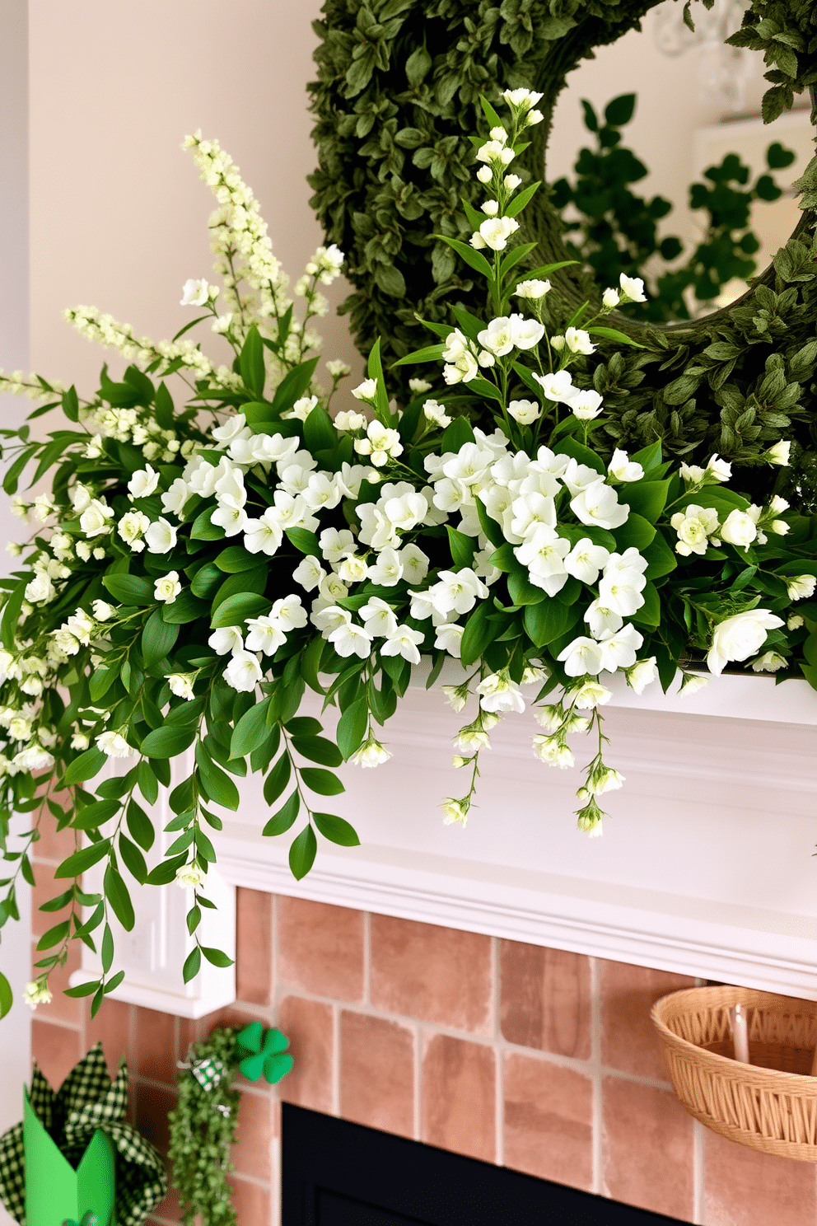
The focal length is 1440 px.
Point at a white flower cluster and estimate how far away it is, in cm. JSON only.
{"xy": [146, 346], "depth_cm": 158.1}
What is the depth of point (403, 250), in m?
1.577
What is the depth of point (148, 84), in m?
2.001
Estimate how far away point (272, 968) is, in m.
1.904
